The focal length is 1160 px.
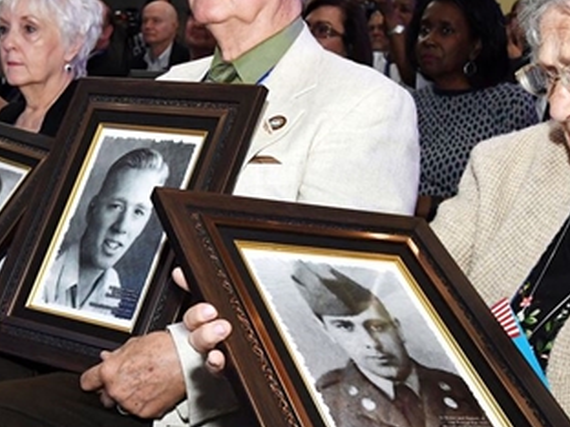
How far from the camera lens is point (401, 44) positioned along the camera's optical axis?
218 inches

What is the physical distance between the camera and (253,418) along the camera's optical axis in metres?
1.33

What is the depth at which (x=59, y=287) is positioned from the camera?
203 centimetres

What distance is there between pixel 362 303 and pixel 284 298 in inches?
4.8

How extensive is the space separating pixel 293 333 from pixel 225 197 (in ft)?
0.76

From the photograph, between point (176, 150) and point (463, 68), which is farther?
point (463, 68)

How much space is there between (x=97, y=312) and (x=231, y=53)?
0.67 m

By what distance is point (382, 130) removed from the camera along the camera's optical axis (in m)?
2.17

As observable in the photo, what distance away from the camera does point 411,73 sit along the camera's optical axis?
5.24 m

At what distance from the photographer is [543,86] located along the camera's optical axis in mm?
1894

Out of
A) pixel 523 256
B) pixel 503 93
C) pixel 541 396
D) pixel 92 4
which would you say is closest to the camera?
pixel 541 396

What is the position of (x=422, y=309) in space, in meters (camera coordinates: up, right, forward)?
(-0.13, 0.19, 1.60)

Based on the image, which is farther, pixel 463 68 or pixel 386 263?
pixel 463 68

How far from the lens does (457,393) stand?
1498 millimetres

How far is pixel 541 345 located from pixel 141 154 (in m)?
0.75

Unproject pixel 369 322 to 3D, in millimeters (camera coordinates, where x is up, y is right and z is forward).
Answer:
(-142, 111, 1540)

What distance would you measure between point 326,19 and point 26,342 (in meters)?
2.63

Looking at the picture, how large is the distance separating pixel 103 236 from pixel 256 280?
60 cm

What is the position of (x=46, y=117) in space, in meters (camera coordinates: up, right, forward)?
(0.25, -0.63, 3.04)

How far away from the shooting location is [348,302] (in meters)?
1.54

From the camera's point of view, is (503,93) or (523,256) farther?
(503,93)

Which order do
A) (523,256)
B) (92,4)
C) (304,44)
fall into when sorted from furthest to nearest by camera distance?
(92,4), (304,44), (523,256)

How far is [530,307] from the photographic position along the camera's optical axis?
71.7 inches
